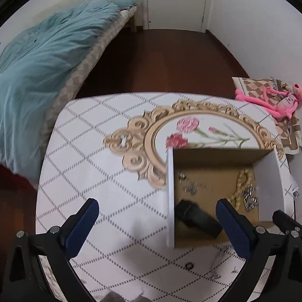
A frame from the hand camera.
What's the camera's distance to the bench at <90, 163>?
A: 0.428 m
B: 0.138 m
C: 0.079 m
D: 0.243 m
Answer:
D
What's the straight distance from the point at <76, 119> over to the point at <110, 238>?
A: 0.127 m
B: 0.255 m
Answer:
B
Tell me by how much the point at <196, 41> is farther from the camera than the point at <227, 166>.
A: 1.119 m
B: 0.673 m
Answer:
A
